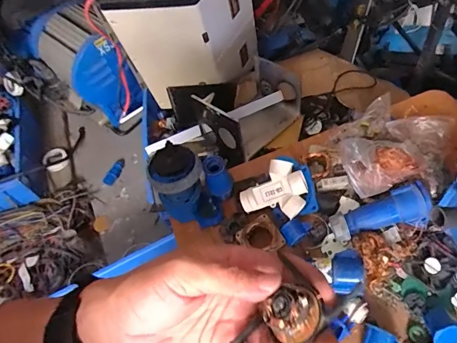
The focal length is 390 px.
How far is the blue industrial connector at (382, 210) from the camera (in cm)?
80.2
